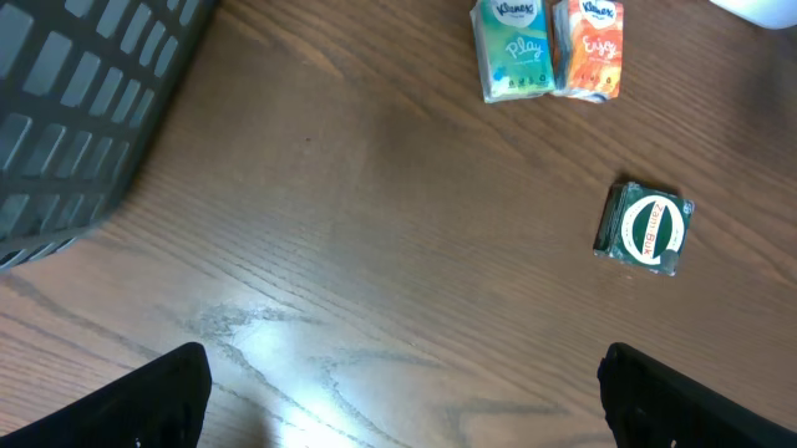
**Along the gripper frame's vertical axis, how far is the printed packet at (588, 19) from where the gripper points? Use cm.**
7.9 up

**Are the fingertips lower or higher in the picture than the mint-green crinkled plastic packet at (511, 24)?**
lower

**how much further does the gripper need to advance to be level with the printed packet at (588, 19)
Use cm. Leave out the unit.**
26.9

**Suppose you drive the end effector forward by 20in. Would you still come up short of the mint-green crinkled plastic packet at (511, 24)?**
no

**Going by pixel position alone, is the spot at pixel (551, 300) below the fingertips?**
no

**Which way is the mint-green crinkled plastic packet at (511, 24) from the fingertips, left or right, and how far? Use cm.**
8.2 right

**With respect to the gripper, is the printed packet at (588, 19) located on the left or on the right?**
right

